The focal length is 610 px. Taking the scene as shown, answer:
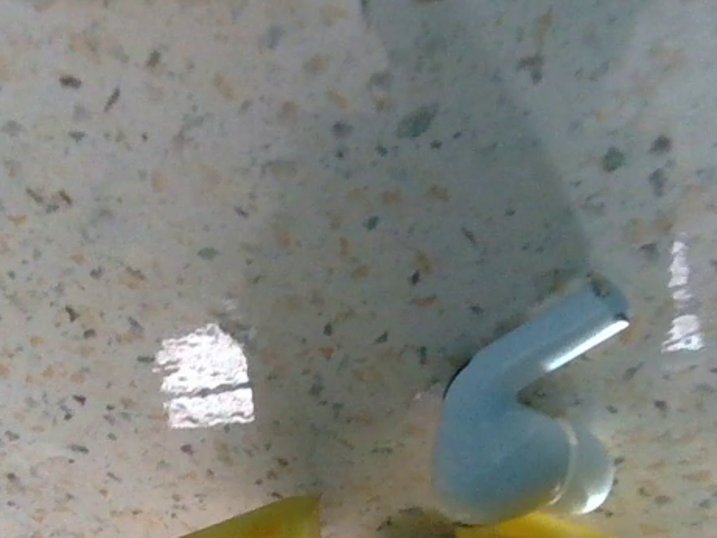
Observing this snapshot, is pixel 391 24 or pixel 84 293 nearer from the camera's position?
pixel 391 24

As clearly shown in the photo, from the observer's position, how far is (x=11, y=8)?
0.07 meters

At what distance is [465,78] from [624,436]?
0.05 m

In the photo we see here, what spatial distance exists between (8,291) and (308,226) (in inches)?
1.76

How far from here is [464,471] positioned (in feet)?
0.24

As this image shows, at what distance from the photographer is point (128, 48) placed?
0.07 metres

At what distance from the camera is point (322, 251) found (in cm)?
7.3

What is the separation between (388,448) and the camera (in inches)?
3.37

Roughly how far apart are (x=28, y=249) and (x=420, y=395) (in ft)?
0.18

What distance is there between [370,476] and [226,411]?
0.076ft

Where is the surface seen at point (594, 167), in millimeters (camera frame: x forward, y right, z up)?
(63, 25, 11)

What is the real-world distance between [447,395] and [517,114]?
35mm

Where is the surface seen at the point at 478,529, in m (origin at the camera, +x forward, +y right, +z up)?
(0.077, 0.016, -0.034)

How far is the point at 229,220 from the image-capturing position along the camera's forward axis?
0.241 ft

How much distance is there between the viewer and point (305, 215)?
72 millimetres

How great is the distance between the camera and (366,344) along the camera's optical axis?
0.257 ft

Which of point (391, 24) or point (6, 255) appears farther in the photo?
point (6, 255)

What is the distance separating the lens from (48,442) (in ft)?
0.32

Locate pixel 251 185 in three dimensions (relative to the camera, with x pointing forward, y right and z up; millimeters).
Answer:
(71, -12, 9)

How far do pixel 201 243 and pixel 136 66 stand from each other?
21 millimetres
